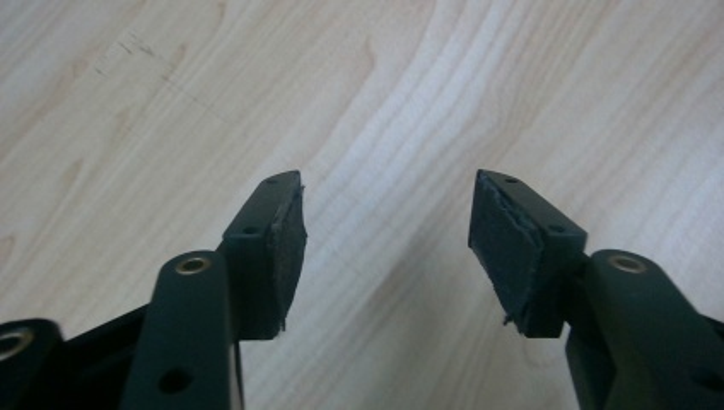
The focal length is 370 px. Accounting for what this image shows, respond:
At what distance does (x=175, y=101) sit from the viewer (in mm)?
193

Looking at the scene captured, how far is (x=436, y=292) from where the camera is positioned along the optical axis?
0.433 ft

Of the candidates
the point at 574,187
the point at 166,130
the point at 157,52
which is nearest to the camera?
the point at 574,187

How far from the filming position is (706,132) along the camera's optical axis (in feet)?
0.42

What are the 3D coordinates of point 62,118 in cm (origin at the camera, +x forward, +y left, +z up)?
(20.9, 17.1, 4.9)

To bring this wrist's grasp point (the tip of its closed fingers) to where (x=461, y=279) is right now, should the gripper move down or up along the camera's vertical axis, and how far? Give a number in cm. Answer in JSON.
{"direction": "down", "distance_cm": 2.4}

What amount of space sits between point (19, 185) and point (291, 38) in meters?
0.17

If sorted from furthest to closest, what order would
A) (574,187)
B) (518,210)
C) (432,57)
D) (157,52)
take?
(157,52)
(432,57)
(574,187)
(518,210)

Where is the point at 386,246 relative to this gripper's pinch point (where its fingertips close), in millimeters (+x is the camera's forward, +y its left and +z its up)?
(30, 0, -14)

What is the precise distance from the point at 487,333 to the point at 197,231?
0.409 feet

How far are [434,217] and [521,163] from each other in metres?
0.04

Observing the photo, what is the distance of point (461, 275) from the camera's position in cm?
13.2

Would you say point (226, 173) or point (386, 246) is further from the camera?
point (226, 173)

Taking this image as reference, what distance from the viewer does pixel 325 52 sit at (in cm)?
18.1

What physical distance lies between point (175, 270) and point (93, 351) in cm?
1.9

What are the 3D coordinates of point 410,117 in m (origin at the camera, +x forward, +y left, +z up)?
(0.158, -0.021, 0.038)

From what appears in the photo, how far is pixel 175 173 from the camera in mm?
176

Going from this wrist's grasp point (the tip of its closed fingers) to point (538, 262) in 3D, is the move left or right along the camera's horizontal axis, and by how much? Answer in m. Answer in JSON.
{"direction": "right", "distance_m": 0.026}

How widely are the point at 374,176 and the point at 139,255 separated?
0.11 meters

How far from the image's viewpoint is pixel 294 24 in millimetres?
192

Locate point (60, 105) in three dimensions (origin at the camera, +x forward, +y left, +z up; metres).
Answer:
(0.214, 0.175, 0.058)

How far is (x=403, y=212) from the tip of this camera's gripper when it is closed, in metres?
0.03

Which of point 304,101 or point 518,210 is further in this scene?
point 304,101

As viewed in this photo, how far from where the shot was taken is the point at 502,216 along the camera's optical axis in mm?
89

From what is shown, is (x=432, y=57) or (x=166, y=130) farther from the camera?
(x=166, y=130)

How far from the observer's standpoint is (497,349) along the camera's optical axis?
0.400 feet

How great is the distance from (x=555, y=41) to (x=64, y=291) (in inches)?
9.55
